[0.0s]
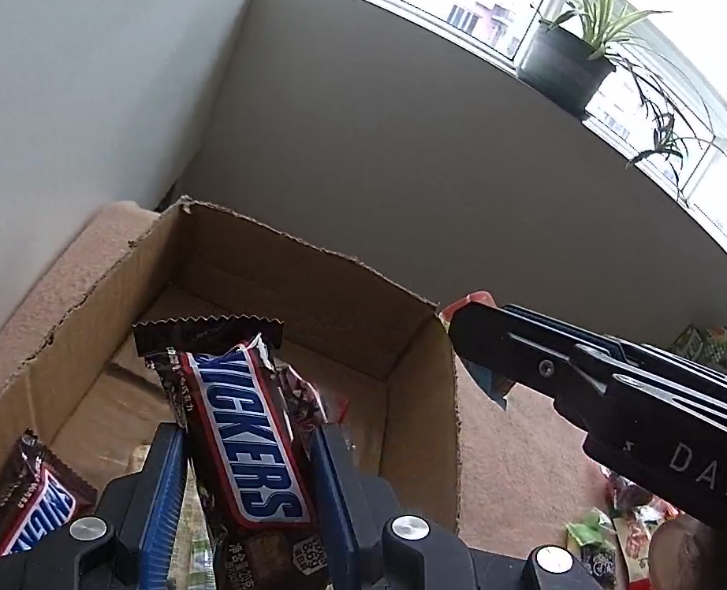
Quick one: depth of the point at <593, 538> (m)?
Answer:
0.281 m
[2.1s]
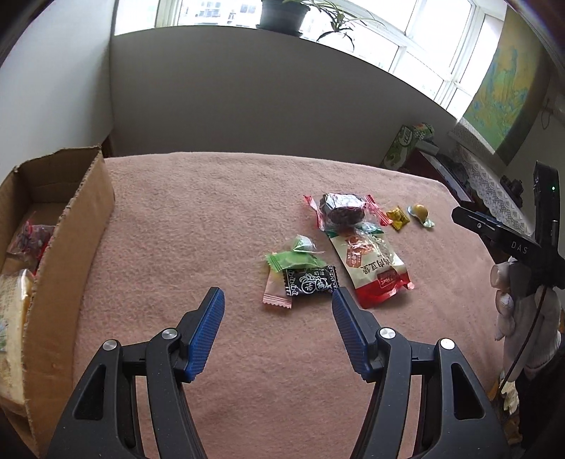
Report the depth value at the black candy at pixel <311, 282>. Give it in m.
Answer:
0.167 m
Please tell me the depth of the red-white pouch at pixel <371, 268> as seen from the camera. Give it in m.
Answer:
0.187 m
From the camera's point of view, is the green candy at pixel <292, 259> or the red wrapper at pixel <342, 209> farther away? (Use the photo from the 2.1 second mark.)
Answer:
the red wrapper
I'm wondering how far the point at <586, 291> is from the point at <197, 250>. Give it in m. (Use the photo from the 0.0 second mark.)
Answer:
0.848 m
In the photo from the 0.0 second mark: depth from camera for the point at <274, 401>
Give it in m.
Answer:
0.114 m
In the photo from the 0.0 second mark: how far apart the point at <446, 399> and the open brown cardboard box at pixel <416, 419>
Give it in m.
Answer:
0.024 m
